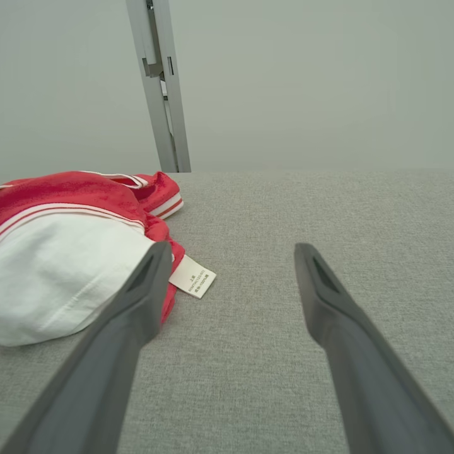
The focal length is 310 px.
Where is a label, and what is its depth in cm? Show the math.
Position in the image: (192, 276)
Opposite edges: (183, 292), (200, 265)
Size in pixels = √((200 - 183)² + (292 - 265)²) = 32 px
Real size ≈ 2.7 cm
Depth = focal length × real size / size in pixels = 310 × 2.7 / 32 = 26.2 cm
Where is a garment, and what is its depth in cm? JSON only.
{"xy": [39, 253], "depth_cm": 21.4}
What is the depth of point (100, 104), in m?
0.712
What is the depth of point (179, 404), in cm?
18.3
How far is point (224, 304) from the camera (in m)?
0.237
